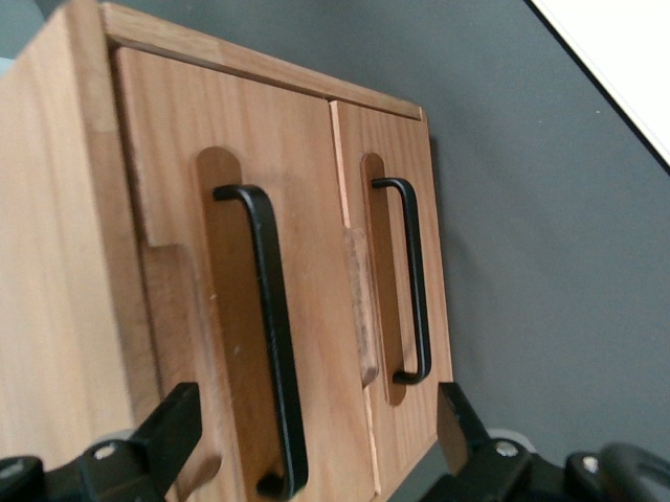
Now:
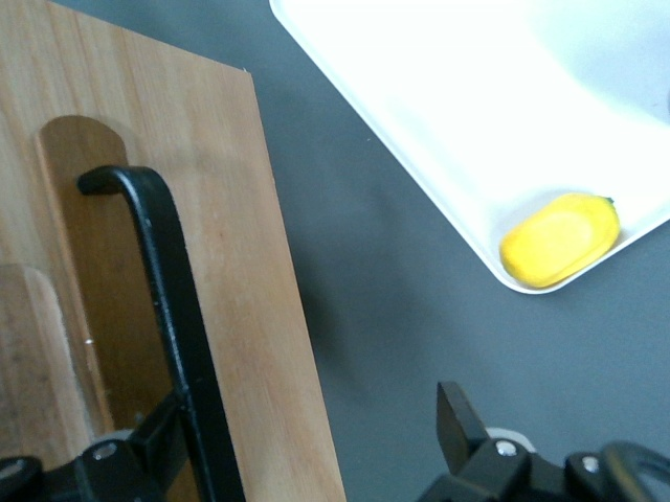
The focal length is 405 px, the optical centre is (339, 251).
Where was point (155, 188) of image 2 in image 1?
moved
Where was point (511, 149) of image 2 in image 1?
out of view
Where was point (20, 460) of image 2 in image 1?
on the gripper
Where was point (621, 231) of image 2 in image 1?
out of view
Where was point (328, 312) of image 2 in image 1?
[510, 296]
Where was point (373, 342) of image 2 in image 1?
[563, 335]
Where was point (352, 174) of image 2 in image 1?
[571, 148]
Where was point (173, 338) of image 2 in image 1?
moved
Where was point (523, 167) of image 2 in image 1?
out of view
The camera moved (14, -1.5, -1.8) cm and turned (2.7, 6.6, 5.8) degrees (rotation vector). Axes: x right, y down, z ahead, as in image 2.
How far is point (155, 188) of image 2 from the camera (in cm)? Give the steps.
Same point in image 1: it moved, so can't triangulate
Estimated depth: about 12.4 cm
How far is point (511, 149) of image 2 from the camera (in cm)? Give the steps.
Same point in image 1: out of view, so can't triangulate
Estimated depth: about 32.0 cm
